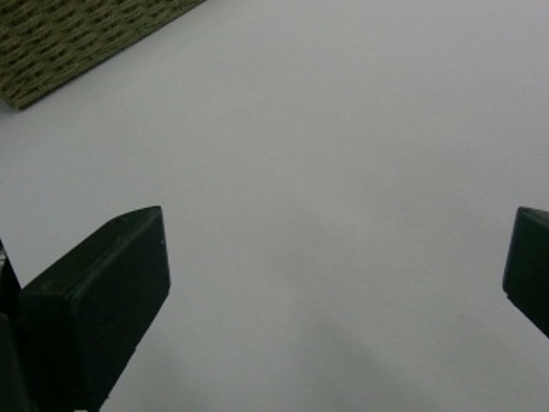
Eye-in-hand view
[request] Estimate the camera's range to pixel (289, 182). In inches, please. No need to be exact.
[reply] Roughly 10 in
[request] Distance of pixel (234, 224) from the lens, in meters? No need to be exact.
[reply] Roughly 0.24 m
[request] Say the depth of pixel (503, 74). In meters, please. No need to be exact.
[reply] Roughly 0.26 m
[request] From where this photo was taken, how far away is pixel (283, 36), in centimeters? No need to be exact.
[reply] Roughly 34 cm
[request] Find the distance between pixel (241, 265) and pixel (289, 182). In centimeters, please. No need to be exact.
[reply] Roughly 6 cm
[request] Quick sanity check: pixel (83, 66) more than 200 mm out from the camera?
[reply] Yes
